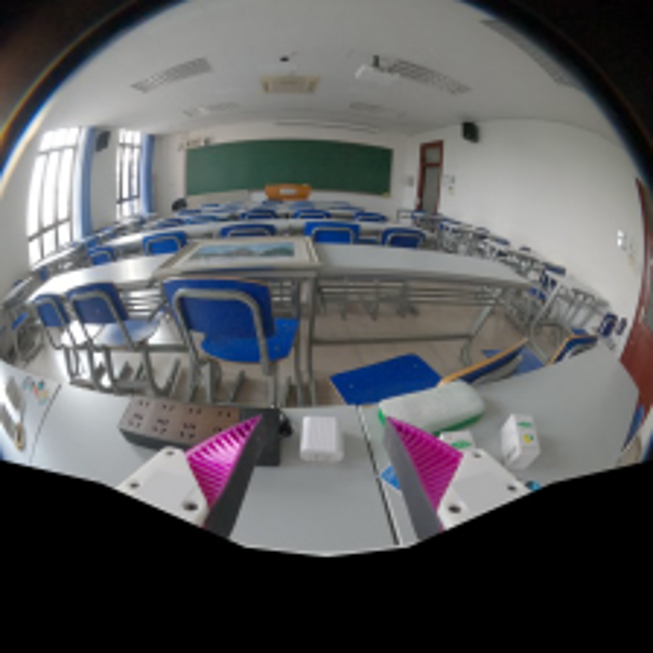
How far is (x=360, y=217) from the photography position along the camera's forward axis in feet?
7.77

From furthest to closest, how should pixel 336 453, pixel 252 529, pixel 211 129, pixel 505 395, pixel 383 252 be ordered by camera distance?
1. pixel 211 129
2. pixel 383 252
3. pixel 505 395
4. pixel 336 453
5. pixel 252 529

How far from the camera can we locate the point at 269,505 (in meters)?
0.22

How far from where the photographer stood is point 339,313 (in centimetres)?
221.2

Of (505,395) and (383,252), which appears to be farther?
(383,252)

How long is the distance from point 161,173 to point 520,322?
837.1 cm

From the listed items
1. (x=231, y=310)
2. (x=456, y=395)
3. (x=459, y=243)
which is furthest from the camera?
(x=459, y=243)

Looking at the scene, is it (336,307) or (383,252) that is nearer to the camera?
(383,252)

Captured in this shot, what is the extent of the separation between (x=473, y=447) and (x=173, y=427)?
0.36 metres

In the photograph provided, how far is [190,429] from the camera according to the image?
25.5cm

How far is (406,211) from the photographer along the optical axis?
4503 mm

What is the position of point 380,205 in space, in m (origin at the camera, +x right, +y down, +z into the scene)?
(1.490, -3.348, 6.464)

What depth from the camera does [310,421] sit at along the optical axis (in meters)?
0.29

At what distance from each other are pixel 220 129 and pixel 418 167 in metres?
5.37

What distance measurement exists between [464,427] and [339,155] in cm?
701.8

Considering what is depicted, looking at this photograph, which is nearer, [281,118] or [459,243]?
[459,243]

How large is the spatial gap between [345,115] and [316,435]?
6.69m

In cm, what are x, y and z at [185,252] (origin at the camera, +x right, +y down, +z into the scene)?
(-63.9, -33.1, 98.9)

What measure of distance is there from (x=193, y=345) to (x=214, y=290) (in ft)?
0.95

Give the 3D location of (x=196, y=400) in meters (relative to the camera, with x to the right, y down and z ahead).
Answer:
(-0.726, 0.419, 1.248)

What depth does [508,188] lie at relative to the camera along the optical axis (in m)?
2.91

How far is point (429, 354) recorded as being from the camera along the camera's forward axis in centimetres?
179.2

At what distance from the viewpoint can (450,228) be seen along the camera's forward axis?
134.21 inches
